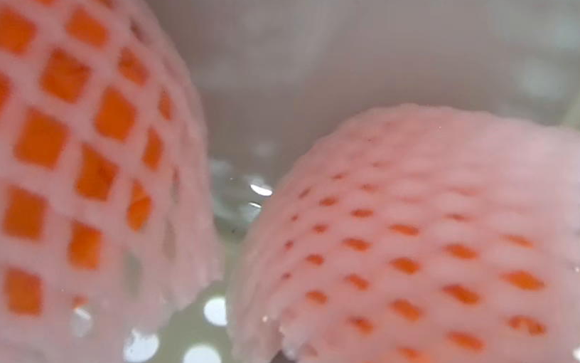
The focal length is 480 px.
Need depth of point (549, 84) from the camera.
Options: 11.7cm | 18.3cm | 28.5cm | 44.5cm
11.7cm
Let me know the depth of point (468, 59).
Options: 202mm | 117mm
117mm
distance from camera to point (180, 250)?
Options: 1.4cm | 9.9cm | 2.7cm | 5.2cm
9.9cm
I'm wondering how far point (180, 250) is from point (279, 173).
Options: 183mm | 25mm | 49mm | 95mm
49mm
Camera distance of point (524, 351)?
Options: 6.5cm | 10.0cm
6.5cm
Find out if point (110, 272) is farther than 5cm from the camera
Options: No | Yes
Yes
